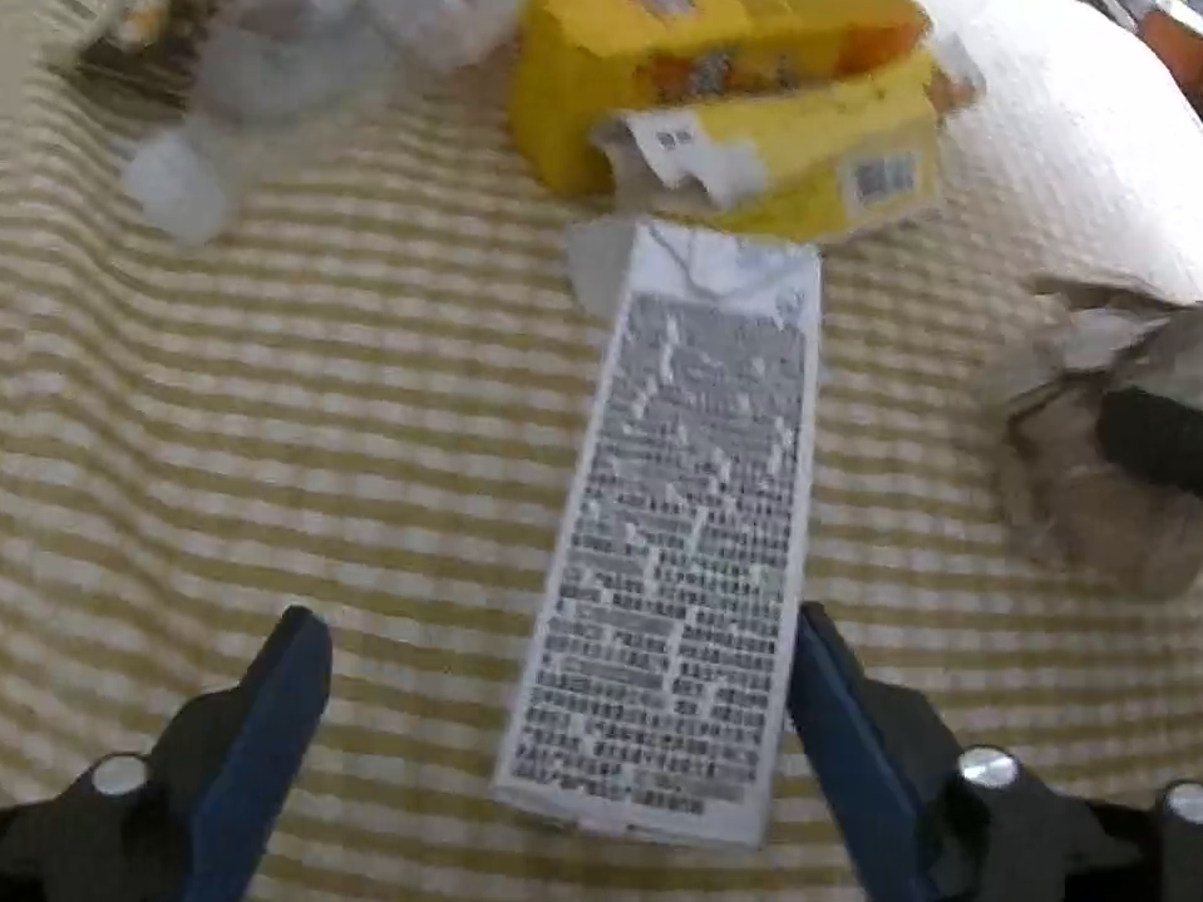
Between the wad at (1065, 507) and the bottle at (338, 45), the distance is 9 inches.
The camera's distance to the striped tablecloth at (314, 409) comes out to 7 inches.
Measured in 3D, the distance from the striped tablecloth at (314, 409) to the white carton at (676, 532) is 4 inches.
